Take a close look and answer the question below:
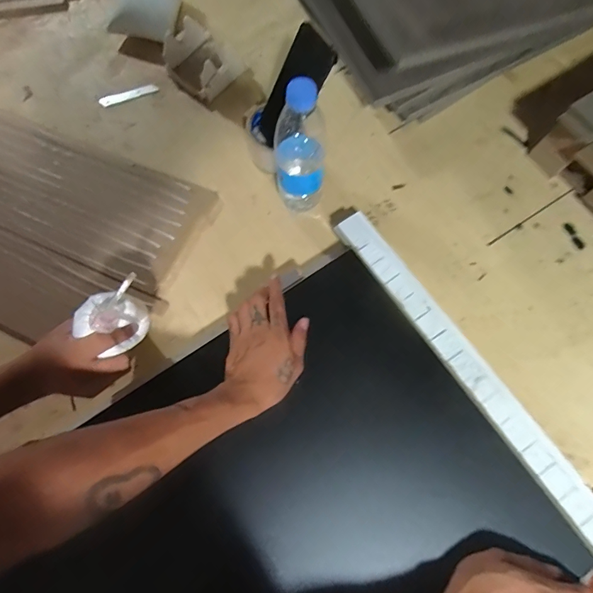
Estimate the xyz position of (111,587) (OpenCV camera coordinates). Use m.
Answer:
(-0.204, 0.320, 0.430)

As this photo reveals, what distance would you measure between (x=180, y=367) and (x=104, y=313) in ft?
0.412

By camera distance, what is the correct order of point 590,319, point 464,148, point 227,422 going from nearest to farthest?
point 227,422
point 590,319
point 464,148

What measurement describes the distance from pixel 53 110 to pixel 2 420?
53.1 centimetres

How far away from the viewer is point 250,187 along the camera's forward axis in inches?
24.42

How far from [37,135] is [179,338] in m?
0.470

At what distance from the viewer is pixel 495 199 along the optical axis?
589mm

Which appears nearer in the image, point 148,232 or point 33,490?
point 33,490

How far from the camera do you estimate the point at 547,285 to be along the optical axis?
548 millimetres

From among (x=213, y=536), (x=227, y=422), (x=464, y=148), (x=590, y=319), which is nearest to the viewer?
(x=227, y=422)

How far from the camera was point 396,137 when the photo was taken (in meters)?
0.631

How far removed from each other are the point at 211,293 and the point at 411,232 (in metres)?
0.311

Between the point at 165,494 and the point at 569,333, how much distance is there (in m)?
0.566

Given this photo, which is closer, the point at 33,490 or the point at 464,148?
the point at 33,490

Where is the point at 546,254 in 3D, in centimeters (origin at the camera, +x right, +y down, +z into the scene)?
(35.9, -6.1, 56.1)

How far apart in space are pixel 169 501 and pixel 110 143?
569 mm

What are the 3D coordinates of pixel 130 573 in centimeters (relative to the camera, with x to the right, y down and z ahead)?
(-18.7, 31.2, 43.9)

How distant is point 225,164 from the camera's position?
64.3 cm

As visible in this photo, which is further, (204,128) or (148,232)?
(204,128)

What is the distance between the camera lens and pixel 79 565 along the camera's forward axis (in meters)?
0.431

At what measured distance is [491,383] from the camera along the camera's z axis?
0.464 meters

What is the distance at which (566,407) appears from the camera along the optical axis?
0.502 m

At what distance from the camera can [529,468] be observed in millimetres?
438
